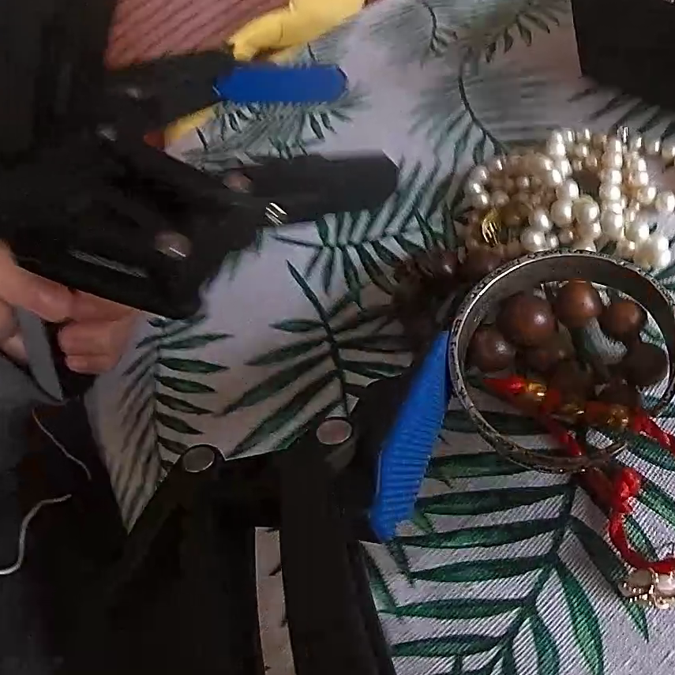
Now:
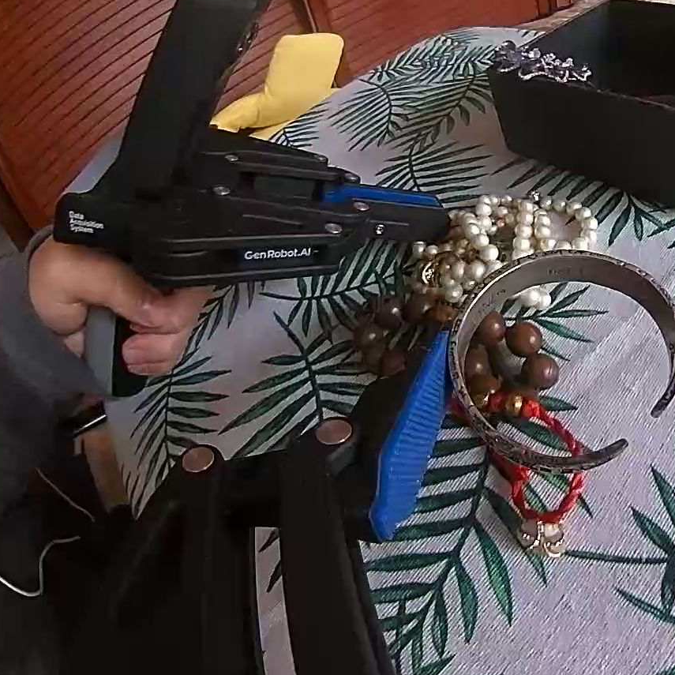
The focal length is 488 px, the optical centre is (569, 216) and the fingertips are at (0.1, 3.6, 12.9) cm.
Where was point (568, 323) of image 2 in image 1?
out of view
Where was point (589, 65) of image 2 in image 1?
out of view
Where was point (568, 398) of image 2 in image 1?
out of view
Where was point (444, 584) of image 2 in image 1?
[514, 639]
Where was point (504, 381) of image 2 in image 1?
[594, 374]
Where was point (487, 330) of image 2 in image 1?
[570, 305]
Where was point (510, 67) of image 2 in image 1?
out of view
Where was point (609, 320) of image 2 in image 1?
out of view
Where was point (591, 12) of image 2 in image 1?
out of view
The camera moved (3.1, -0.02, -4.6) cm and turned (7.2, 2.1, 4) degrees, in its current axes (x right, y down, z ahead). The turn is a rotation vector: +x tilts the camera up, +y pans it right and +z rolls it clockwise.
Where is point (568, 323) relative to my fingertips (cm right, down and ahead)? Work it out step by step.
Same point in image 1: out of view, so can't triangulate
Estimated depth ≈ 19.3 cm
Right of the camera = (x - centre x) × depth / focal length = (568 - 569) × 19.3 / 488 = 0.0 cm
Down from the camera = (y - centre y) × depth / focal length = (323 - 216) × 19.3 / 488 = 4.2 cm
From the fingertips = (right, down, depth) - fingertips = (0.0, 4.2, 19.3) - (0.1, 3.6, 12.9) = (-0.1, 0.6, 6.4) cm
Between the fingers? no
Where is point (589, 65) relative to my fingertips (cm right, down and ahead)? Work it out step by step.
Same point in image 1: out of view, so can't triangulate
Estimated depth ≈ 32.1 cm
Right of the camera ≈ 1.3 cm
Down from the camera ≈ -10.3 cm
From the fingertips = (right, down, depth) - fingertips = (1.3, -10.3, 32.1) - (0.1, 3.6, 12.9) = (1.2, -13.9, 19.2) cm
Between the fingers? no
